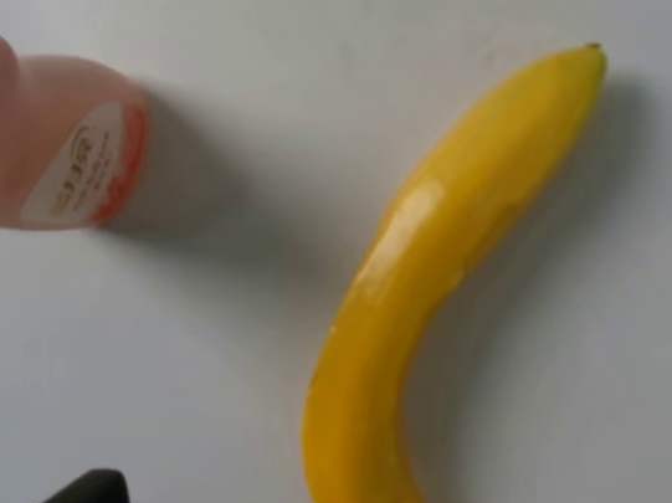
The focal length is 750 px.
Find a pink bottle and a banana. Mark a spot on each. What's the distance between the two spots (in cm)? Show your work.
Pink bottle: pixel (63, 144), depth ≈ 21.1 cm
Banana: pixel (410, 347), depth ≈ 25.0 cm
Difference across the image ≈ 11.3 cm
Depth difference = 25.0 - 21.1 = 3.9 cm
Total distance = √(difference across the image² + depth difference²) = √(11.3² + 3.9²) = 12.0 cm
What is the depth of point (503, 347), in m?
0.277
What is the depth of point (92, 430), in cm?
28.3
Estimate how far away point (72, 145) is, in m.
0.216
